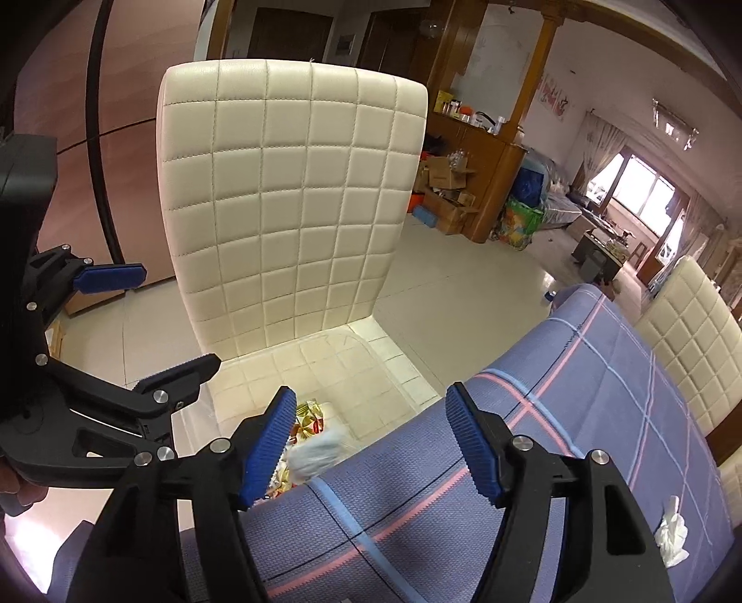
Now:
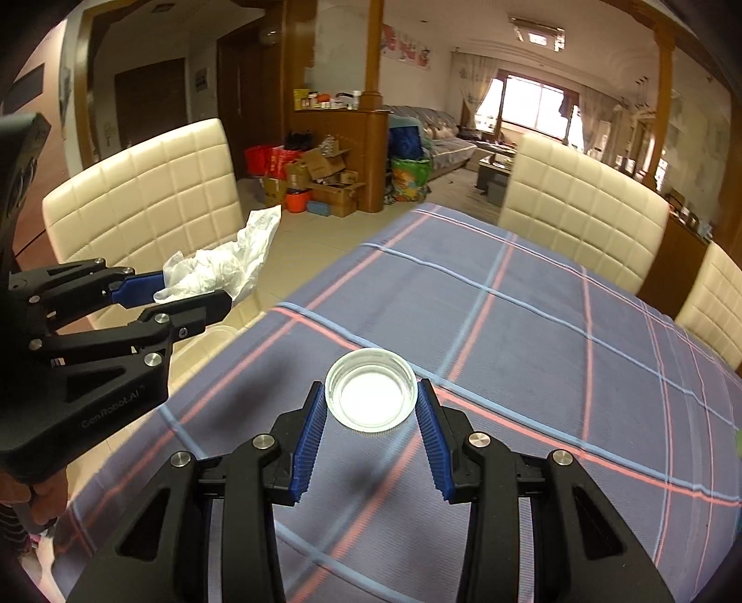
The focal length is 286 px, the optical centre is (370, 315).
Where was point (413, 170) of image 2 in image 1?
[526, 216]
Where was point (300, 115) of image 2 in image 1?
[437, 118]
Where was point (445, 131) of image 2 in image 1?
[558, 186]
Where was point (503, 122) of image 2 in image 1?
[612, 198]
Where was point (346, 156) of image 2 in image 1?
[470, 177]
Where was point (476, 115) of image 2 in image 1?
[591, 182]
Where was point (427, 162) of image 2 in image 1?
[540, 213]
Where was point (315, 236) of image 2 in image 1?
[415, 243]
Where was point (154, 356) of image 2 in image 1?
moved
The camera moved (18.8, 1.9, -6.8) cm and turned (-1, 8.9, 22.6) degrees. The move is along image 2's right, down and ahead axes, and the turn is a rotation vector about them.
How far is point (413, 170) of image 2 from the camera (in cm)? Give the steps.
In image 1: (526, 216)
Lens distortion: too large to triangulate
Estimated depth ≈ 230.3 cm
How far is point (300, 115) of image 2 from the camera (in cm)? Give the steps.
In image 1: (437, 118)
Lens distortion: too large to triangulate
Estimated depth ≈ 198.5 cm
